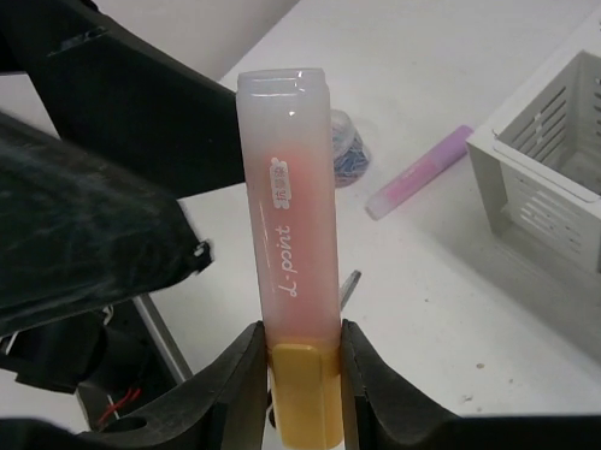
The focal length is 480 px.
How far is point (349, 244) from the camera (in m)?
0.461
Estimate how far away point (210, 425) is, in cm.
7.5
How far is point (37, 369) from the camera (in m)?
0.390
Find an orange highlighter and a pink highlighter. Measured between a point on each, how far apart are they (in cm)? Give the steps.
Orange highlighter: pixel (294, 258), depth ≈ 12.7 cm
Pink highlighter: pixel (423, 171), depth ≈ 44.0 cm
Difference in the image plane ≈ 13.4 cm
Depth difference = 44.0 - 12.7 = 31.3 cm
Total distance = sqrt(difference in the image plane^2 + depth difference^2) = sqrt(13.4^2 + 31.3^2) = 34.0 cm
